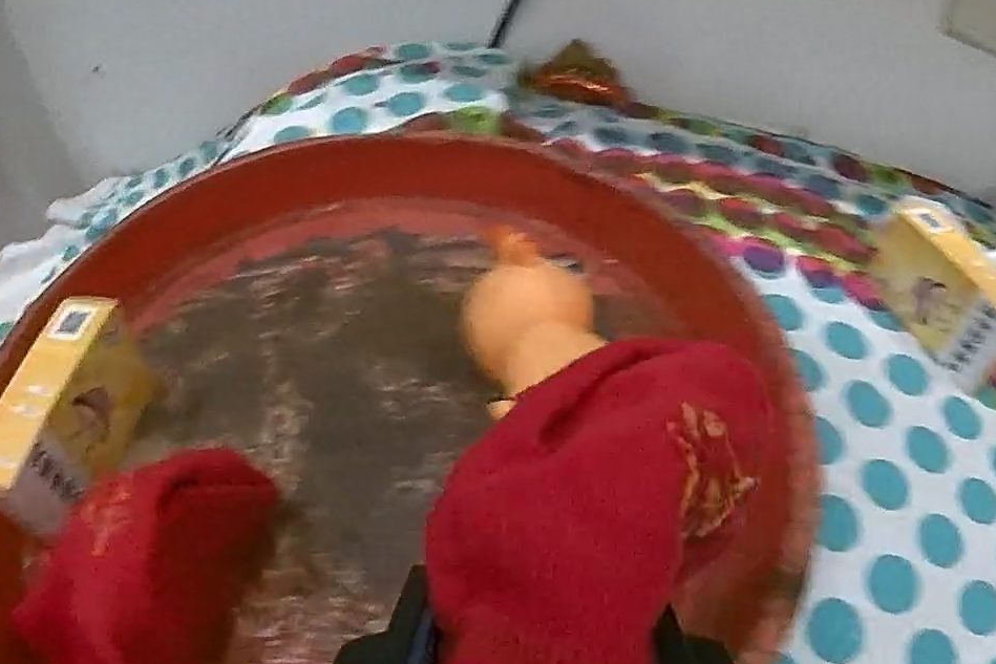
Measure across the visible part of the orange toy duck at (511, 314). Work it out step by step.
Real span ~ 4.6 cm
Edges: (466, 346), (572, 273)
Span in the image = sqrt((572 - 466)**2 + (346 - 273)**2) = 129 px
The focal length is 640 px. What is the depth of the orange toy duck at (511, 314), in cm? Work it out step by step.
Depth = focal length * real span / span in the image = 640 * 4.6 / 129 = 22.8 cm
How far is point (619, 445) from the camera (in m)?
0.114
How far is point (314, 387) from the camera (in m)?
0.249
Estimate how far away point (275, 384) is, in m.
0.249
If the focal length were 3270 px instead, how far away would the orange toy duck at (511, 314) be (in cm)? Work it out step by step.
Depth = focal length * real span / span in the image = 3270 * 4.6 / 129 = 116.6 cm
